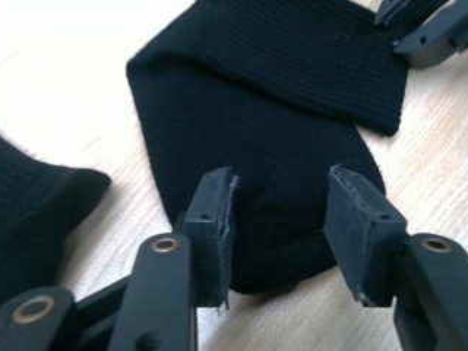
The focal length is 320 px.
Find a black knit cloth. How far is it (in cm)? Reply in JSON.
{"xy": [261, 75], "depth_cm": 13.7}
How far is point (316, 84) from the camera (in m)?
0.133
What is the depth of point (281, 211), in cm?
10.0
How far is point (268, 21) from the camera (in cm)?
15.4
